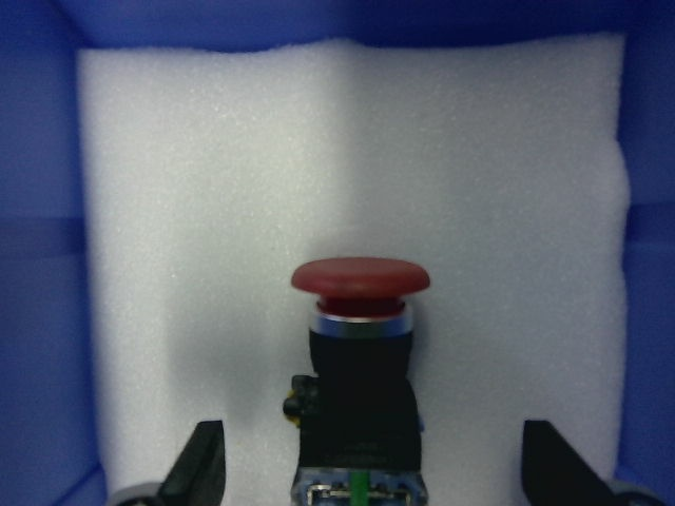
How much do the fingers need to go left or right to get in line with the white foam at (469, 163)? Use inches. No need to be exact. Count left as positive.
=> -1
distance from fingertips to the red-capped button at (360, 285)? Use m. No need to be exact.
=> 0.06
